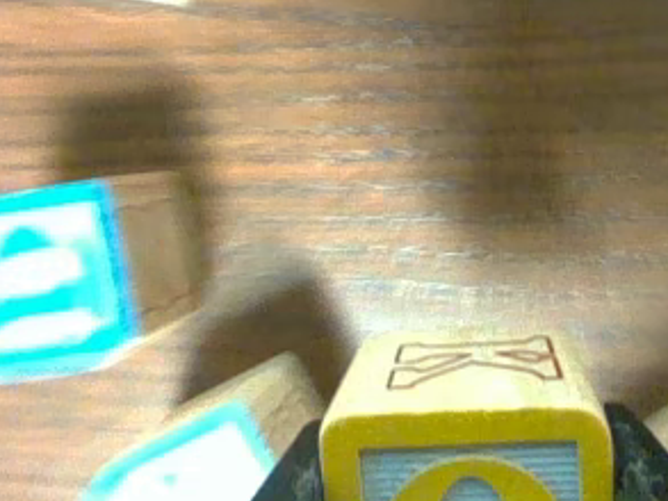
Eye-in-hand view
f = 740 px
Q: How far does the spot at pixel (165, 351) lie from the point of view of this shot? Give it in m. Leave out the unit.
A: 0.167
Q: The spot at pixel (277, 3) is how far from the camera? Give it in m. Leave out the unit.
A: 0.149
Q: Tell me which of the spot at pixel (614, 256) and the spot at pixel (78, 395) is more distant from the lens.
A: spot at pixel (78, 395)
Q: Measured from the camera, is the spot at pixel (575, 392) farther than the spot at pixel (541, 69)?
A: No
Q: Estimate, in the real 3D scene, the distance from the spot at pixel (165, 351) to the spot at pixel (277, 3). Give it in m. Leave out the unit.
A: 0.077
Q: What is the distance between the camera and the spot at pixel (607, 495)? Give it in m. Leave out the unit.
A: 0.075
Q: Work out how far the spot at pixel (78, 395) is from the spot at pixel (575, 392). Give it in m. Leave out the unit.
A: 0.125
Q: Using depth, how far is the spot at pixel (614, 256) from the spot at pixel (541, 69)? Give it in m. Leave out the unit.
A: 0.039
